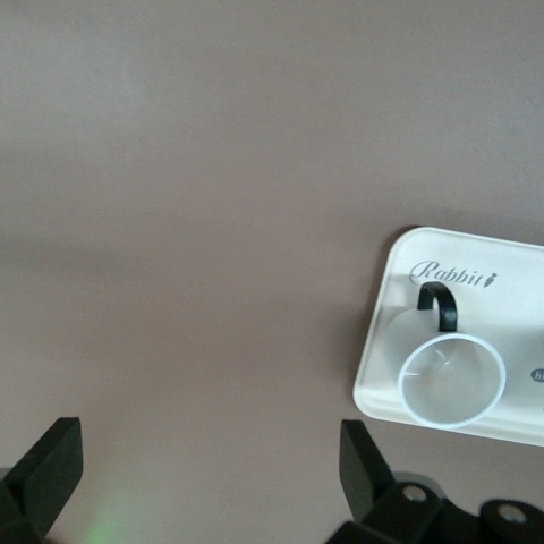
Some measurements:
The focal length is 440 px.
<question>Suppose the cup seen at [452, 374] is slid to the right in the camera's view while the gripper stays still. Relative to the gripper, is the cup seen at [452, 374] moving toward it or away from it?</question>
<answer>away from it</answer>
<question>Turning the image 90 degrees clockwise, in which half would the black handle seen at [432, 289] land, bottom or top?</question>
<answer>bottom</answer>
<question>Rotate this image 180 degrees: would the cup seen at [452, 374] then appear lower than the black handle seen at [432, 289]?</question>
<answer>no</answer>
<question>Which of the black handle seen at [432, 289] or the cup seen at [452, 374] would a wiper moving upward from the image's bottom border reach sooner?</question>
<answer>the cup</answer>
